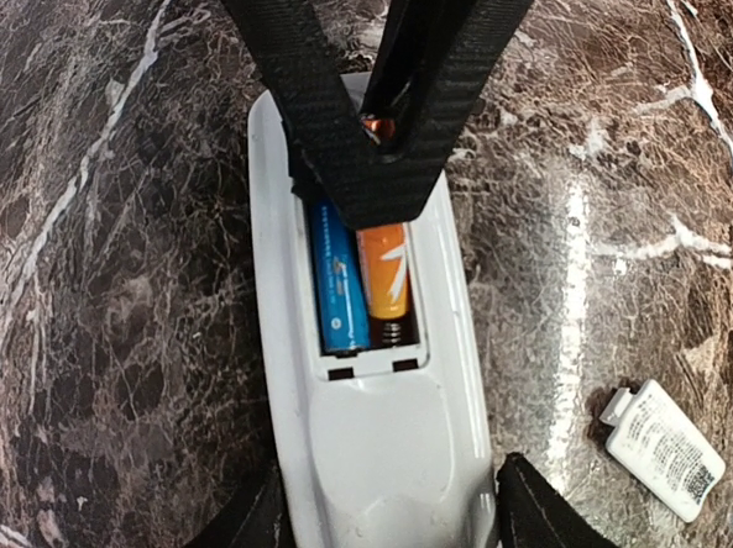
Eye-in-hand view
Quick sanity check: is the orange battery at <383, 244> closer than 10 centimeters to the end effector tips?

yes

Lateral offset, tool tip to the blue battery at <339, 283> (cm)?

left 1.2 centimeters

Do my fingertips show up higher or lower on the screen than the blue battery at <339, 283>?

lower

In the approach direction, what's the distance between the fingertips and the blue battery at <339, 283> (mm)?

17 millimeters

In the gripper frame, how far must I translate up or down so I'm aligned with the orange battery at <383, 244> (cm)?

up 5.2 centimeters

